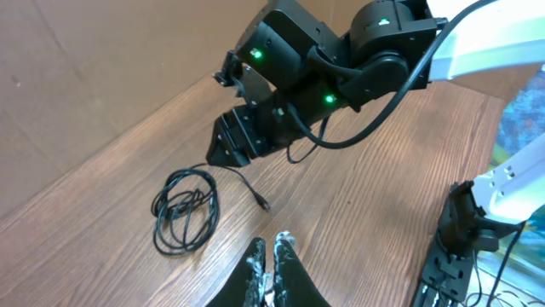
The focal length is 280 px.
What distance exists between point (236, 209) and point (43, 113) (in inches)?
17.15

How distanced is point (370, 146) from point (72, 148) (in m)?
0.711

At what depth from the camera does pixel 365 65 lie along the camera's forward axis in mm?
234

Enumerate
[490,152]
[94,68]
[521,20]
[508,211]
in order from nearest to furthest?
[521,20] < [508,211] < [94,68] < [490,152]

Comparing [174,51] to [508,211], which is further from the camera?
[174,51]

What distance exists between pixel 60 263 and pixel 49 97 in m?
0.326

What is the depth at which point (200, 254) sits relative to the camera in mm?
522

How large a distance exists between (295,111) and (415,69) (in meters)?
0.119

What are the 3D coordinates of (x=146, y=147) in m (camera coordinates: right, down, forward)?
(-0.320, -0.017, 0.694)

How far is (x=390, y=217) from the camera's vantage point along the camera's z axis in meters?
0.571

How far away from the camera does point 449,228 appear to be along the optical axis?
460mm

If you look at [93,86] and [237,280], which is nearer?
[237,280]

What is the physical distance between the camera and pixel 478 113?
0.773 meters

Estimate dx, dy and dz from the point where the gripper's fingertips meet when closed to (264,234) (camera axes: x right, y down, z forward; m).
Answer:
(-0.017, 0.127, 0.453)

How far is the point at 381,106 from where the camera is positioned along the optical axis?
79.5 centimetres

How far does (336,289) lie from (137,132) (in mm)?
605

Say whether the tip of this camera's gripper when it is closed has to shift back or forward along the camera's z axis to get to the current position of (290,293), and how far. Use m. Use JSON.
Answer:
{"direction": "back", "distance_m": 0.035}

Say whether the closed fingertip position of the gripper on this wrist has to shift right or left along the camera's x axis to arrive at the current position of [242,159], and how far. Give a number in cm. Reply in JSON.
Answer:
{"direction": "left", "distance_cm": 3.7}

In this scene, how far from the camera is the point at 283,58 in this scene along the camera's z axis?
253mm

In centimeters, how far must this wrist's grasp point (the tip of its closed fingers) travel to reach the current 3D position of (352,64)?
20.2

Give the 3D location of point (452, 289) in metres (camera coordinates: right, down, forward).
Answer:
(0.299, 0.227, 0.458)

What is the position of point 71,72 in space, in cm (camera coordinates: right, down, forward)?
(-41.7, -16.6, 56.4)

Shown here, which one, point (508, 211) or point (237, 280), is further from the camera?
point (508, 211)

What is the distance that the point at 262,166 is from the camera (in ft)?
2.151

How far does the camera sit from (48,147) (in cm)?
59.0

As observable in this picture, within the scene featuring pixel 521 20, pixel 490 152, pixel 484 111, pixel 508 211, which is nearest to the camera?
pixel 521 20

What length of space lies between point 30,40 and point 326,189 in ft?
2.071
